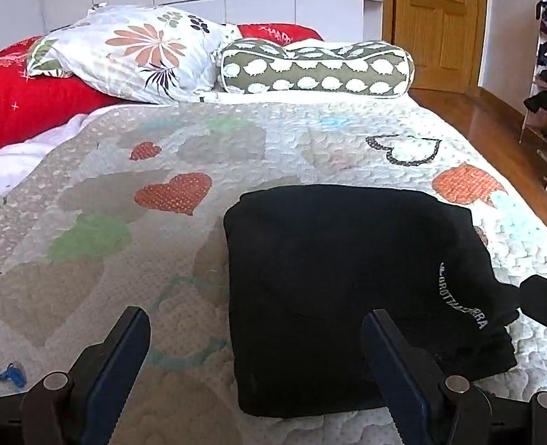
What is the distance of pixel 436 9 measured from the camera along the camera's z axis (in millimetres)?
2226

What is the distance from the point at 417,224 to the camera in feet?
0.86

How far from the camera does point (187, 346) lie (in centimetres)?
22.3

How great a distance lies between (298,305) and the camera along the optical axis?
21.4 cm

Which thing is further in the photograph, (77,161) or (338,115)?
(338,115)

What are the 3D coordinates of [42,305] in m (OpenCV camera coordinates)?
(-0.203, 0.073, 0.248)

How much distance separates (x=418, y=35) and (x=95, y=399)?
120.68 inches

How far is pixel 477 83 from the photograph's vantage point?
2.60m

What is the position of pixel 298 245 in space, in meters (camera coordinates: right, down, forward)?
(0.019, 0.017, 0.253)

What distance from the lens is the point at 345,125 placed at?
538 mm

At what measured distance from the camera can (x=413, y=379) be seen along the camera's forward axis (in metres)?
0.08

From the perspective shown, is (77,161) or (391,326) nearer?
(391,326)

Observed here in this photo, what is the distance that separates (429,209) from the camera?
27.1 cm

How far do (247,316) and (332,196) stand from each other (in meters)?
0.14

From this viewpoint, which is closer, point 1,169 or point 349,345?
point 349,345

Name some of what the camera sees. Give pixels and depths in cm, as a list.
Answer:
- heart-patterned quilt [159,155]: 46.2 cm
- green bolster [315,71]: 64.6 cm
- floral pillow [137,55]: 61.3 cm
- black pants [349,289]: 22.3 cm

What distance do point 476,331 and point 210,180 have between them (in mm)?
325

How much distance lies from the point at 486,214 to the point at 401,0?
269.0 centimetres
